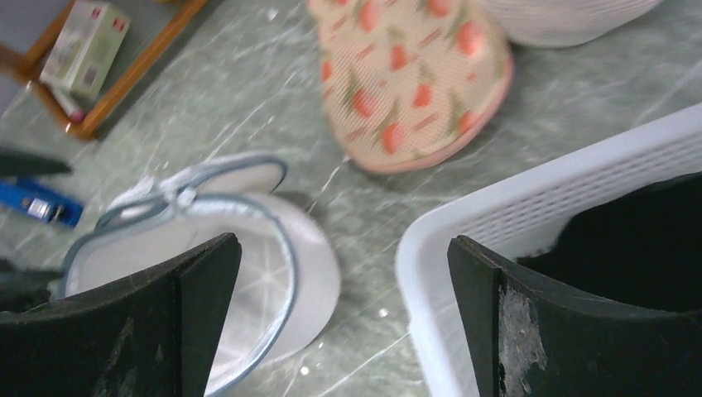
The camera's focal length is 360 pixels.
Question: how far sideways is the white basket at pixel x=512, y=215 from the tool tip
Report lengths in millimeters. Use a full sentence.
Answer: The lateral offset of the white basket at pixel x=512, y=215 from the gripper fingertips is 114 mm to the right.

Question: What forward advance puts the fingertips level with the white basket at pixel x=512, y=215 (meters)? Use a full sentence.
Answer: To be level with the white basket at pixel x=512, y=215, the gripper must still advance 0.069 m.

